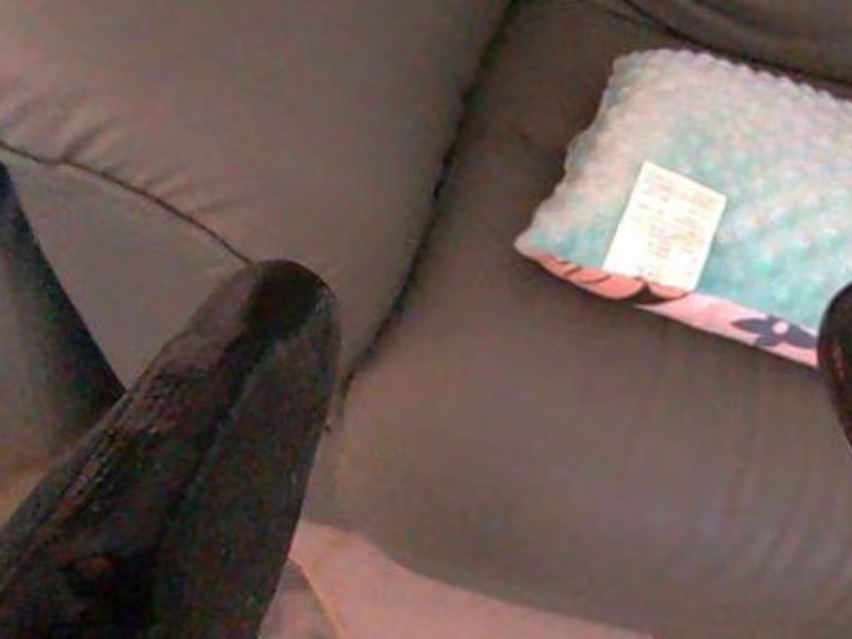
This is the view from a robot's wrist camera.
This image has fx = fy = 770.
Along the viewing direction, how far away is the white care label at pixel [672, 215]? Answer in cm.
40.1
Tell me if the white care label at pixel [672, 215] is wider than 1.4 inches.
yep
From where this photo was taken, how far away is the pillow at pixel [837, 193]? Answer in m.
0.432
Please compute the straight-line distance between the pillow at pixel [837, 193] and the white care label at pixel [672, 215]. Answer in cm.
10.5
